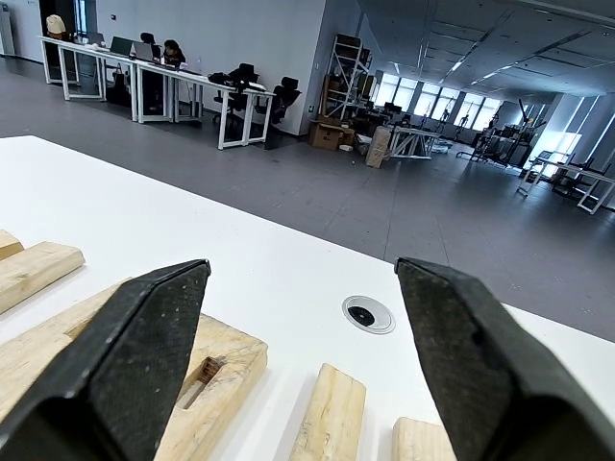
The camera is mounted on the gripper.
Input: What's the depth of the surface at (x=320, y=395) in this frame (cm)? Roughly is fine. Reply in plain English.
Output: Its depth is about 20 centimetres.
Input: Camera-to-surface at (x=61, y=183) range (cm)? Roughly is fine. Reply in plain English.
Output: 42 centimetres.
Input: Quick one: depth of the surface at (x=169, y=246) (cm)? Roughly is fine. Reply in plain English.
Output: Maybe 35 centimetres.
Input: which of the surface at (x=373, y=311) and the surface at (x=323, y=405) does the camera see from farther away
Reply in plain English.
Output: The surface at (x=373, y=311) is more distant.
